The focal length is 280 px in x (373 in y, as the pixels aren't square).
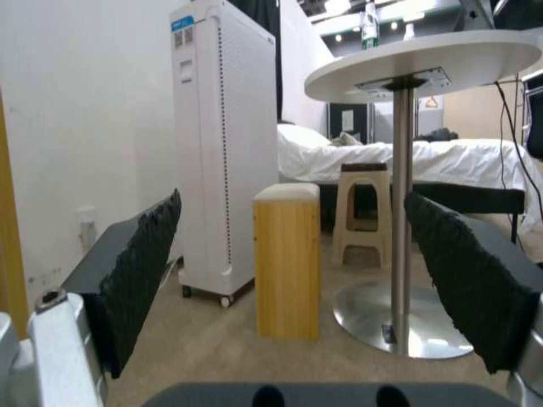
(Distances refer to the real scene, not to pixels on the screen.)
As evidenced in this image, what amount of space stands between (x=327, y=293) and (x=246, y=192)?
573mm

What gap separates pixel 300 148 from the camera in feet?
7.444

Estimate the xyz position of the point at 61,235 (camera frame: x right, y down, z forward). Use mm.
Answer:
(-921, 110, 1192)

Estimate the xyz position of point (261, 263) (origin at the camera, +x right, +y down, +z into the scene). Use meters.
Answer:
(-0.041, 0.178, 1.070)

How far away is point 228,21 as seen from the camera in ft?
4.031

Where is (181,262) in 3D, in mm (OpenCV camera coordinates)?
(-614, 309, 1869)

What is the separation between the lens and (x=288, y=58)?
11.668 ft

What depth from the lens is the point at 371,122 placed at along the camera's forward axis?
4940 millimetres

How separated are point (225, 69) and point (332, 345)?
962 mm

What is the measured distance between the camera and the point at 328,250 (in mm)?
2001

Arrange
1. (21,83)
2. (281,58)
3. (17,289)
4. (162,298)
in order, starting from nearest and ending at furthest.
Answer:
(17,289), (21,83), (162,298), (281,58)

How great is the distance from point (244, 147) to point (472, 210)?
1500mm

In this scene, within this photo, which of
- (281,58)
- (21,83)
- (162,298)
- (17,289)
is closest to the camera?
(17,289)

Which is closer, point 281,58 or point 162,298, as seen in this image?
point 162,298

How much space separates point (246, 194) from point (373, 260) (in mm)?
957

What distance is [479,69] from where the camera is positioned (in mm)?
887

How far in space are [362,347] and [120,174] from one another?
1303 millimetres

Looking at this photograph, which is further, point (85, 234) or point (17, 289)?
point (85, 234)

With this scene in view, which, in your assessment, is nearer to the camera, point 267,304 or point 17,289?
point 17,289

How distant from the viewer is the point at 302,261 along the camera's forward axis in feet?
3.395

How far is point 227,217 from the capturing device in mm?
1253

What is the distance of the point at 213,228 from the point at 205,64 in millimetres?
550

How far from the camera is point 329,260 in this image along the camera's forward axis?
6.053ft
